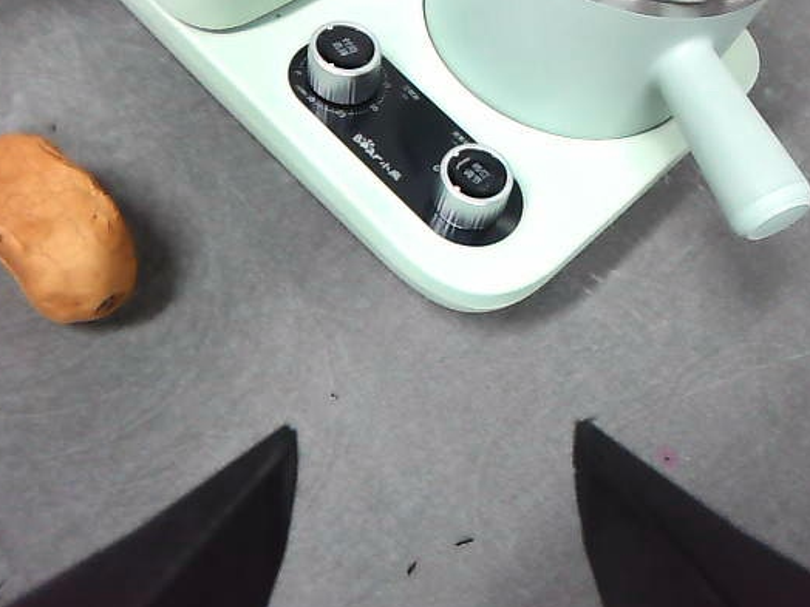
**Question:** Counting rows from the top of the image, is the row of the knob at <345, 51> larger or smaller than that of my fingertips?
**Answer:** smaller

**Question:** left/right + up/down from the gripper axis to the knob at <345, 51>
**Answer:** left: 4.0 cm and up: 5.4 cm

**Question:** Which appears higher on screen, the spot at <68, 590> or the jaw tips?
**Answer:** the jaw tips

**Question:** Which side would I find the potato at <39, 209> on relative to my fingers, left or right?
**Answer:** left

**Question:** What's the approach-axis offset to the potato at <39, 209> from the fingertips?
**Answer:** around 17.5 cm

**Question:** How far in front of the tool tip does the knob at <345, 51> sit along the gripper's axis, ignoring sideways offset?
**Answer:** around 22.7 cm

